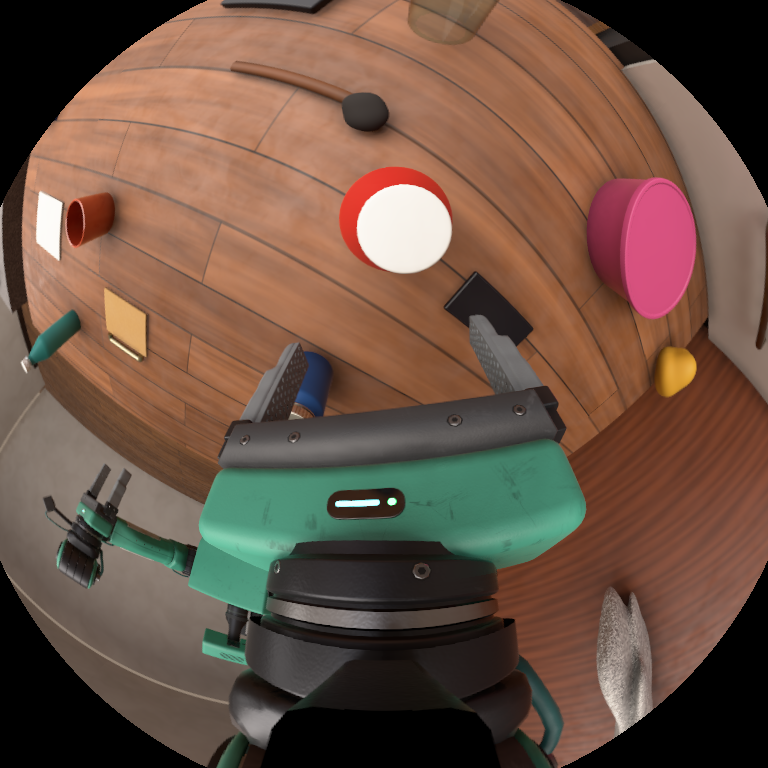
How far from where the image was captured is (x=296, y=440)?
0.076m

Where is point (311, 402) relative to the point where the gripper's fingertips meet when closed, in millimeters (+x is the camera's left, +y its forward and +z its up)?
(80, 110, -48)

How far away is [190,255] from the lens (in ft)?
0.759

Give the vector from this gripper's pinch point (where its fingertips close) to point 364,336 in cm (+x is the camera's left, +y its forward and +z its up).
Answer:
(2.5, 15.4, 3.2)

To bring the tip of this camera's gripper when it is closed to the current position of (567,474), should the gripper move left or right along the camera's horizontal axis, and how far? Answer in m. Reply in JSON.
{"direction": "right", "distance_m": 0.045}

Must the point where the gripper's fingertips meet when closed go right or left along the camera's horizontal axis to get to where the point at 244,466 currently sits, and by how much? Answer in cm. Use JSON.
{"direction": "left", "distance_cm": 4.6}

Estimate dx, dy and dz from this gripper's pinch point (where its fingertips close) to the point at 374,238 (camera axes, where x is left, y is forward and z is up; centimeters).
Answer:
(0.3, -9.3, 1.7)

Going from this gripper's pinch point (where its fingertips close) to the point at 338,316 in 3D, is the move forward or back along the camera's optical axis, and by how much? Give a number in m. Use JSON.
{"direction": "forward", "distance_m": 0.136}

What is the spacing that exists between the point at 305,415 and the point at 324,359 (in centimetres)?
9.8

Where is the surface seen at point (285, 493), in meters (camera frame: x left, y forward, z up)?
(0.026, 0.061, -0.029)

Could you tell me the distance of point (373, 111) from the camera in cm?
12.9

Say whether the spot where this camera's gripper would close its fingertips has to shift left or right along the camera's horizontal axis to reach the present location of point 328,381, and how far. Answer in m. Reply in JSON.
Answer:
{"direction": "left", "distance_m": 0.071}

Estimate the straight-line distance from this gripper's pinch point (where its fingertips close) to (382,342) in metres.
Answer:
0.162

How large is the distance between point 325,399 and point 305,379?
0.035 m

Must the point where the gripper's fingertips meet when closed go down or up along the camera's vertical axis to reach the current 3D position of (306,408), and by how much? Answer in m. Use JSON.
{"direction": "down", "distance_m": 0.054}

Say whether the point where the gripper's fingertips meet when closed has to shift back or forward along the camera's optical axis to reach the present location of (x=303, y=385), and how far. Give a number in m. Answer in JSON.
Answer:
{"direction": "forward", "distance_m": 0.113}

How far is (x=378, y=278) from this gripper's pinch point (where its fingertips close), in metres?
0.139

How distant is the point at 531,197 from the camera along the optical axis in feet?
0.639

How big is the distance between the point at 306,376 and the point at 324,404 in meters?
0.039

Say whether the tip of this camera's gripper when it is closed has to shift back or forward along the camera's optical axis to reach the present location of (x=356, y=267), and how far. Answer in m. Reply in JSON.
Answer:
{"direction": "forward", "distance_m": 0.098}
